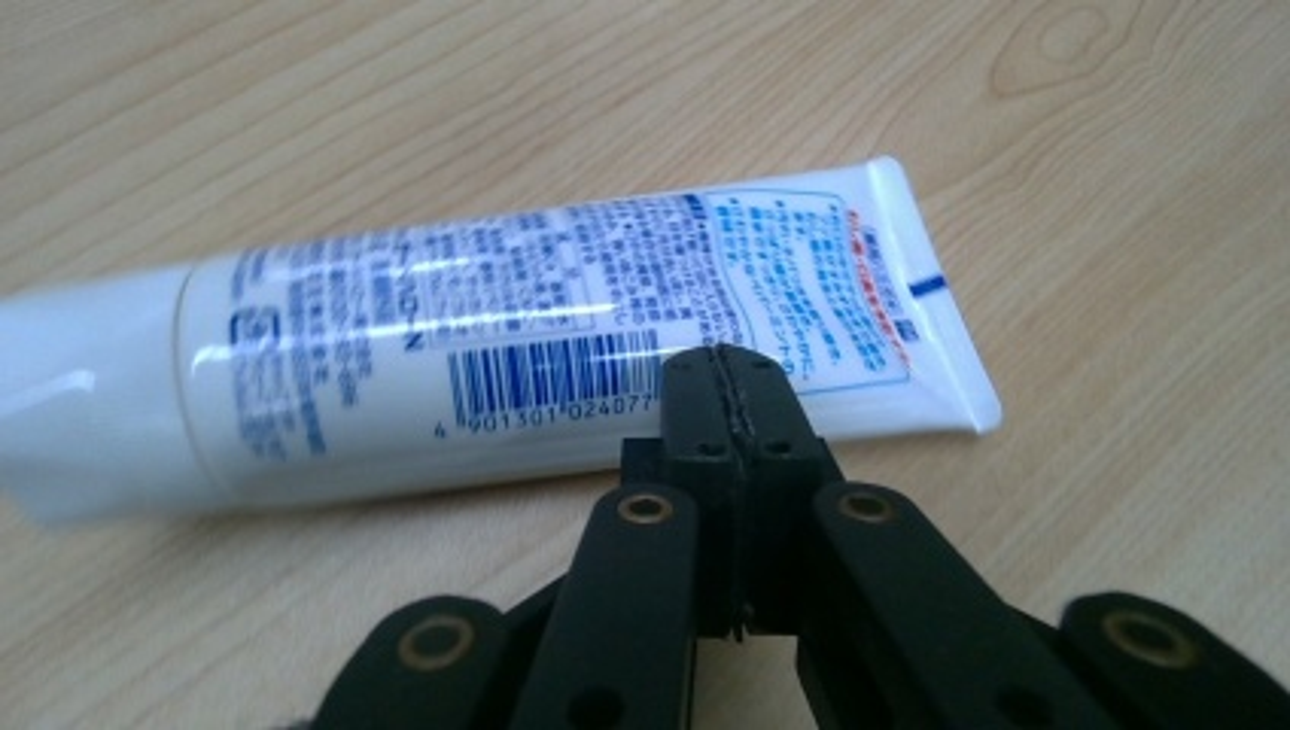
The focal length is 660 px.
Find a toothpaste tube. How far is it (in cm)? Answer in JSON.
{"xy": [503, 345], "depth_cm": 10.8}
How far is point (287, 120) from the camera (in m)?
0.146
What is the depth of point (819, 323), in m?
0.124
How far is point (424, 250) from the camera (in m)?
0.113
